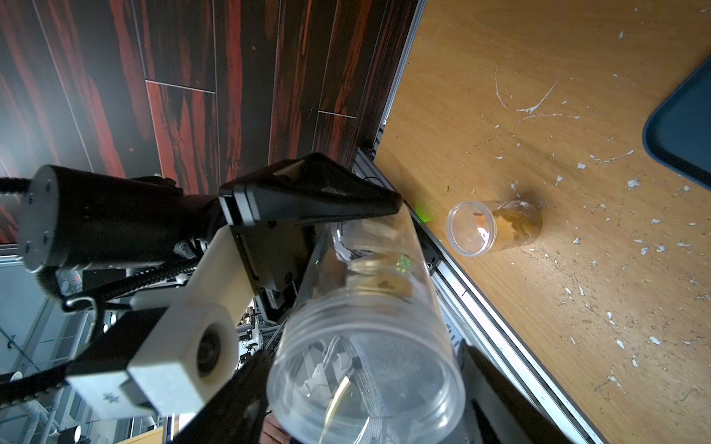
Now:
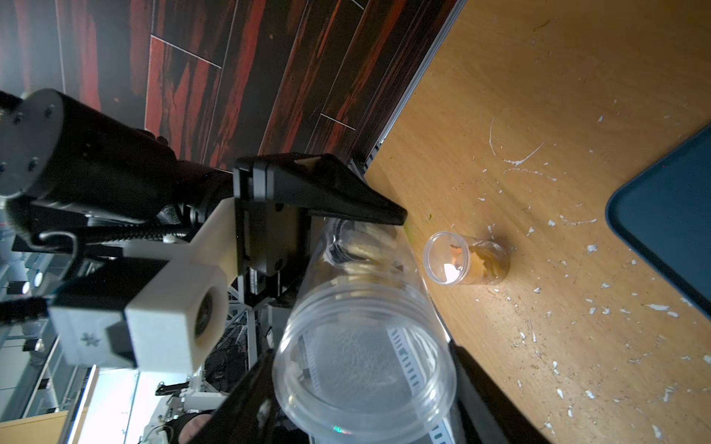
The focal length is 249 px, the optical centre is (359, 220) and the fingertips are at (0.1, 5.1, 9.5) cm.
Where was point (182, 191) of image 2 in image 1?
[187, 226]
